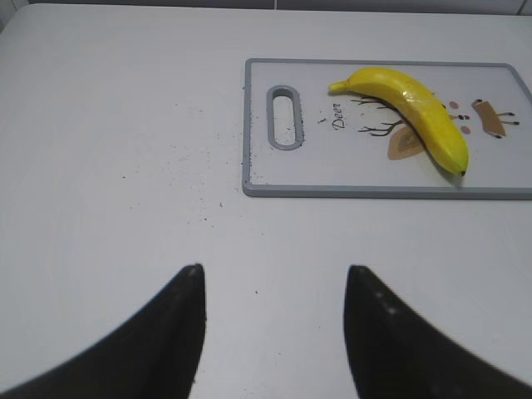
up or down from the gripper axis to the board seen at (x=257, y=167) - Down
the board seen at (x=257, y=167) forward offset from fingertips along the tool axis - 309 mm
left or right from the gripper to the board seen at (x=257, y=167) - Left
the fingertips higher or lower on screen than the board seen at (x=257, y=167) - Lower
